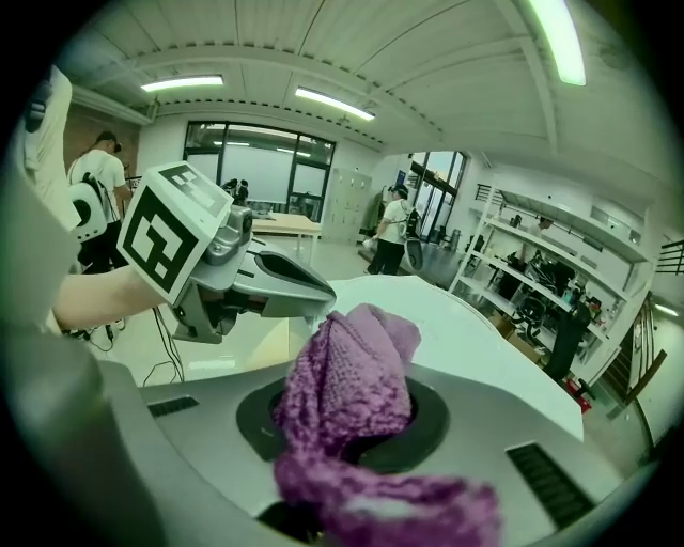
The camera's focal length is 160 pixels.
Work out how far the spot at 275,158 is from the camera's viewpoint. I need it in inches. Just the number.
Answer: 120.7
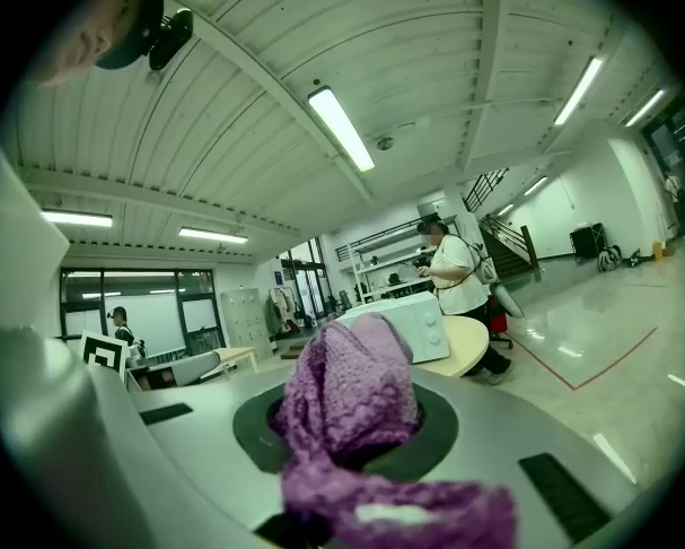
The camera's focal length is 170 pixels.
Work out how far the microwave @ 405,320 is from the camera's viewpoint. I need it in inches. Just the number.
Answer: 24.4
